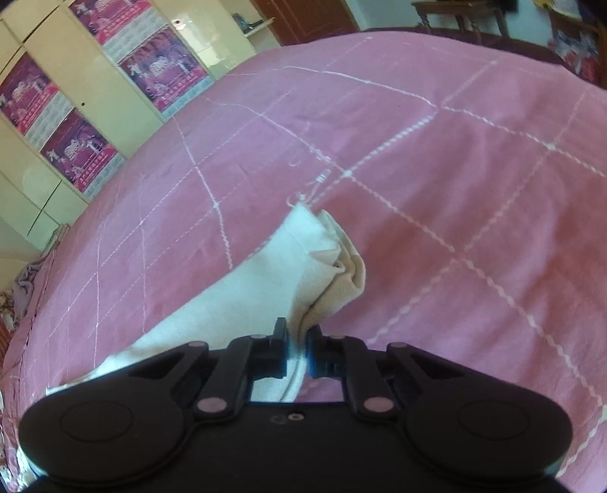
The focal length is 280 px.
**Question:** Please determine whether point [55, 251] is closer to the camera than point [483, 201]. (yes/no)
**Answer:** No

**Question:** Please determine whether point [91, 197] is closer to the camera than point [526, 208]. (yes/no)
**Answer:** No

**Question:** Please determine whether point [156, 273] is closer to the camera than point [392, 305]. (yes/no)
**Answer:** No

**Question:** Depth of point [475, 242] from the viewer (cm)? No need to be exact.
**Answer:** 15 cm

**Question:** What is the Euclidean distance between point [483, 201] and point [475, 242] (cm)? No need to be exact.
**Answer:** 4 cm

